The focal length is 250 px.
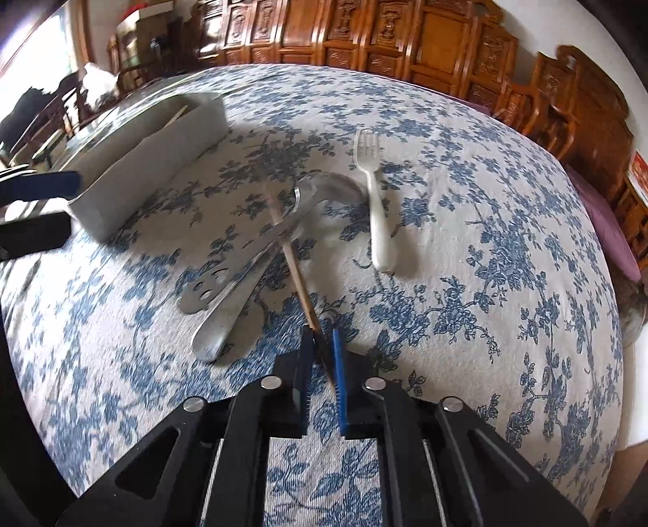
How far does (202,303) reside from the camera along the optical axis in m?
0.125

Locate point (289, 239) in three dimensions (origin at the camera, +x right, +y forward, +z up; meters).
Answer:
(-0.021, 0.158, 0.022)

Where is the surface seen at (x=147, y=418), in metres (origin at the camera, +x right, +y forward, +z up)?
(-0.099, 0.096, -0.082)

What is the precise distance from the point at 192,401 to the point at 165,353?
3.03 inches

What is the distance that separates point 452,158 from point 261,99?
30.4 cm

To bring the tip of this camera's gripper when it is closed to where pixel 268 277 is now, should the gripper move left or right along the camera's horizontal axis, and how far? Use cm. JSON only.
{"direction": "left", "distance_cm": 3.4}

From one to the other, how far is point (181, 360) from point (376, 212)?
15.9cm

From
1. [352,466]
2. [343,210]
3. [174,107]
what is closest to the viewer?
[352,466]

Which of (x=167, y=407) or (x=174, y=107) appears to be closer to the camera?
(x=167, y=407)

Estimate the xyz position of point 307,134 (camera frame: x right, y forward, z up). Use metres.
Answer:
(-0.017, 0.248, 0.156)

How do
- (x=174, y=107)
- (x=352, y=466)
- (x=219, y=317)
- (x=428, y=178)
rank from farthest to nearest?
(x=174, y=107)
(x=428, y=178)
(x=219, y=317)
(x=352, y=466)

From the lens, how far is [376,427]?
0.064 meters

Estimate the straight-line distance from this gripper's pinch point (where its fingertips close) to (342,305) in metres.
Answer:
0.024

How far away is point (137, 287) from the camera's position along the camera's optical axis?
0.140m

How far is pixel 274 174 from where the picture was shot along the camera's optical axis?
204 mm

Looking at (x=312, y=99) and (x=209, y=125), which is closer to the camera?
(x=209, y=125)

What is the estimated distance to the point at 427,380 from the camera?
0.387ft

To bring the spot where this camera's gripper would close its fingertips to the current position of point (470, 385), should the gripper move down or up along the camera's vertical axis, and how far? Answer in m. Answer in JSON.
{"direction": "down", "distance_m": 0.028}

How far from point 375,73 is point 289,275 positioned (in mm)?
1220

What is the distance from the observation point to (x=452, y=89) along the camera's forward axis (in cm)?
77.1

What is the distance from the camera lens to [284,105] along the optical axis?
0.303 metres

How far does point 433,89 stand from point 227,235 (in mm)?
1177

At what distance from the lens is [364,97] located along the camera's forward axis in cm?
34.0

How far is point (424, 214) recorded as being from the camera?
0.606ft

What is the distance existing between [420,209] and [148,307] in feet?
0.701

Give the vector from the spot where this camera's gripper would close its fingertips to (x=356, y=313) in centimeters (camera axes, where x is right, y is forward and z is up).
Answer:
(1.8, 0.9, 1.4)
